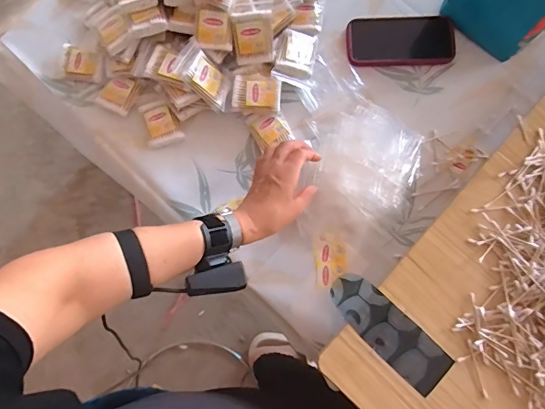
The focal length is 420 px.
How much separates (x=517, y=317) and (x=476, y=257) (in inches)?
3.50

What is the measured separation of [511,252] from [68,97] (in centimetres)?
71.2

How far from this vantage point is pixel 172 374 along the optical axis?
3.402 feet

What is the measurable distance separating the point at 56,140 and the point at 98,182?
186 mm

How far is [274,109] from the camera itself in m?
0.639

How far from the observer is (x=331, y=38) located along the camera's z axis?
0.702 metres

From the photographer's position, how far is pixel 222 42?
2.076 ft

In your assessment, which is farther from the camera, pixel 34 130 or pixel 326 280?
pixel 34 130

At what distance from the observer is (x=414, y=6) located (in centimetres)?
72.1

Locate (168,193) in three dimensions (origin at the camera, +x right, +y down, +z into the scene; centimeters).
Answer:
(-16.2, -1.6, 64.6)

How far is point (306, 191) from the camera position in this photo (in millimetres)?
585

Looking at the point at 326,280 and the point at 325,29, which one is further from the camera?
the point at 325,29

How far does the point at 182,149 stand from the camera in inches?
26.01

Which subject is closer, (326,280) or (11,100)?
(326,280)

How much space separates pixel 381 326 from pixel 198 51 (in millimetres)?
467

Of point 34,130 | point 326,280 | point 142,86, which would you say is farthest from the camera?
point 34,130

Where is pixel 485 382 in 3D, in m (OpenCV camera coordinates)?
(0.271, 0.227, 0.530)

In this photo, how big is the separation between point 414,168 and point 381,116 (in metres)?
0.097

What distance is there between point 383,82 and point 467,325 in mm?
392

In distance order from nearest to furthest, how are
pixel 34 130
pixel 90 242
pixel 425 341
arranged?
pixel 90 242 → pixel 425 341 → pixel 34 130

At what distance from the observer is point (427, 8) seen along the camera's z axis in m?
0.720

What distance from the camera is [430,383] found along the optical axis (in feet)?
1.744

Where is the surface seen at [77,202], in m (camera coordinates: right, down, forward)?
(-0.536, -0.004, 1.146)
